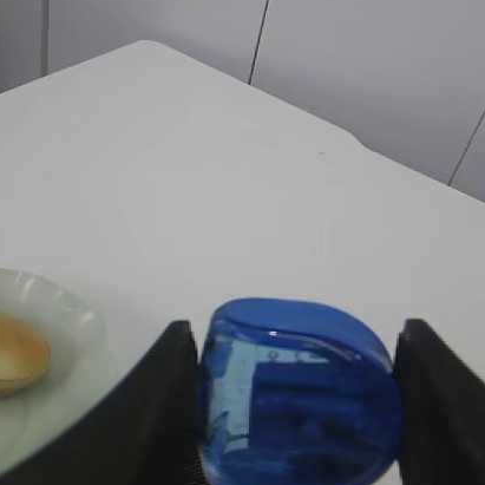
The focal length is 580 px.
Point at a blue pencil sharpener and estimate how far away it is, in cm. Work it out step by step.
Location: (301, 407)
Edges: (200, 401), (400, 401)
Apparent size = 400 − 200 = 200 px
Real size ≈ 3.6 cm
Distance from the camera = focal length × real size ÷ apparent size = 580 × 3.6 ÷ 200 = 10.4 cm
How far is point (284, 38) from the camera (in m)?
1.017
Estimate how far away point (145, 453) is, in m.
0.075
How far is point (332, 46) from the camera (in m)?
0.988
